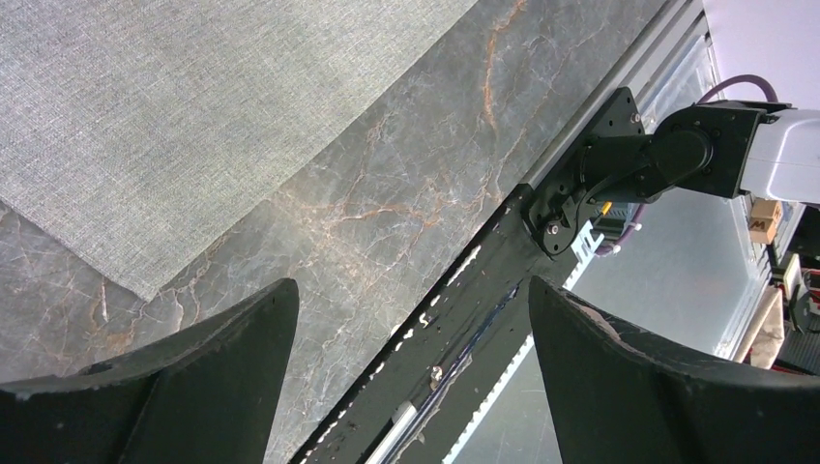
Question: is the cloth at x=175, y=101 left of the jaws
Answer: Yes

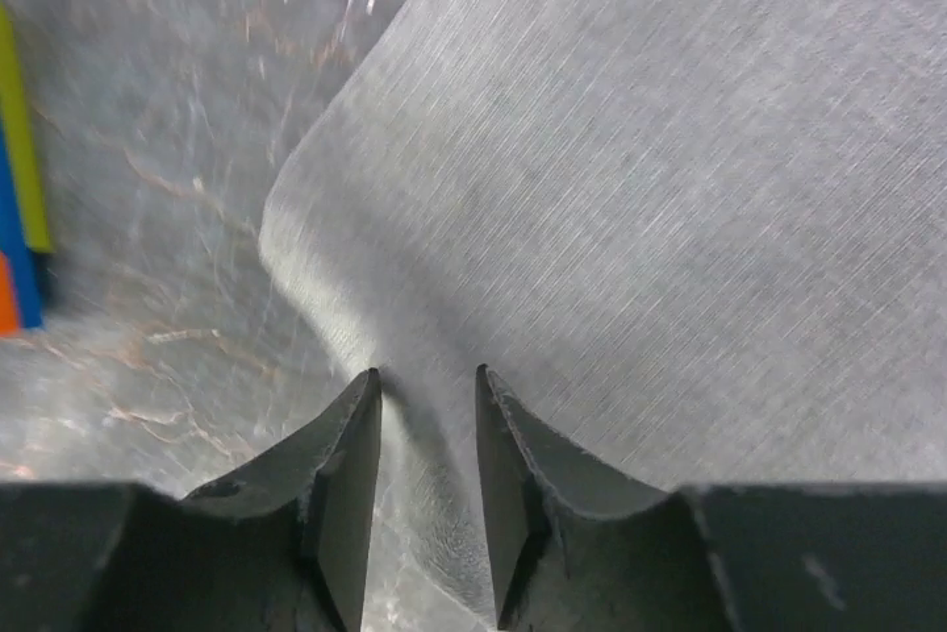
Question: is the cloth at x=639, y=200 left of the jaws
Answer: No

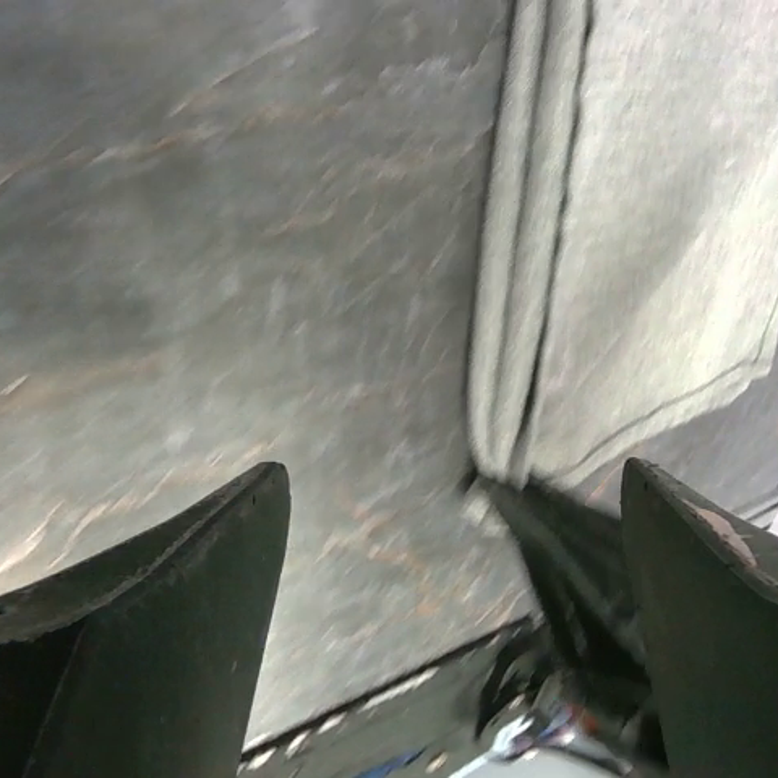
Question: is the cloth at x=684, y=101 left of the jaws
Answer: No

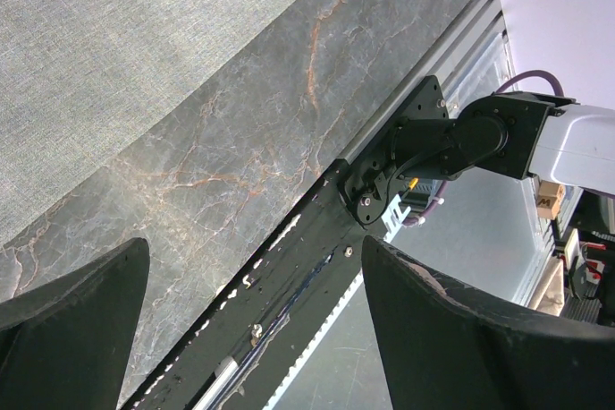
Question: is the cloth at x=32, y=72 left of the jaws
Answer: Yes

